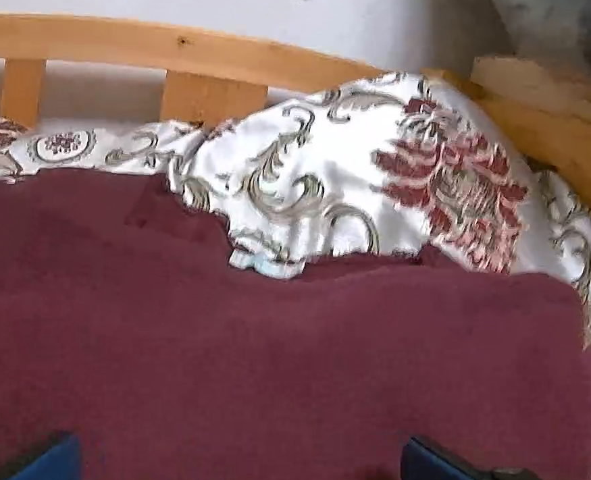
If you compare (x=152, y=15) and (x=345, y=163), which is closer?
(x=345, y=163)

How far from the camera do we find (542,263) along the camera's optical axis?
377 millimetres

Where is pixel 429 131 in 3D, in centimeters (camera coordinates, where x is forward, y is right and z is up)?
(43.5, 12.2, 10.0)

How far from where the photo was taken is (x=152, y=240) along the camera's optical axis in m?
0.293

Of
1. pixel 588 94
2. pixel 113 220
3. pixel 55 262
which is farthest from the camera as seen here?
pixel 588 94

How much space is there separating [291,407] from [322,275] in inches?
5.06

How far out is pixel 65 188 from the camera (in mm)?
317

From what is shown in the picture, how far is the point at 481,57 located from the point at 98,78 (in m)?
0.500

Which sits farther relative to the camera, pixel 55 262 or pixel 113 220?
pixel 113 220

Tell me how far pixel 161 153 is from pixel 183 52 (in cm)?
18.3

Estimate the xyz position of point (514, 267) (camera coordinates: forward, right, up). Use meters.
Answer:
(0.369, 0.173, -0.016)

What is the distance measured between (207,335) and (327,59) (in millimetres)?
451

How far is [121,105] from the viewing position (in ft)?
1.811

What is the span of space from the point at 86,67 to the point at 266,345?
18.23 inches

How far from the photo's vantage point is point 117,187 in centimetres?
33.1

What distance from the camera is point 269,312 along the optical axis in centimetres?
24.2

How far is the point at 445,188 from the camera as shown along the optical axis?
0.392 m

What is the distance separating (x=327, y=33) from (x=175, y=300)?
0.512 m

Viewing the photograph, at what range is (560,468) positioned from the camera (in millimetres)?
154

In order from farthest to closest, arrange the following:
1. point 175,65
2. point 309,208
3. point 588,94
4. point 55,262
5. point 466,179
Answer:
point 175,65
point 588,94
point 466,179
point 309,208
point 55,262

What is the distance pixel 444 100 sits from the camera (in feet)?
1.546

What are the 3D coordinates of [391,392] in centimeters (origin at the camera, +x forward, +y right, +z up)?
(19.3, 4.0, -6.1)

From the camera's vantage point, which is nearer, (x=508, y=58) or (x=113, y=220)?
(x=113, y=220)
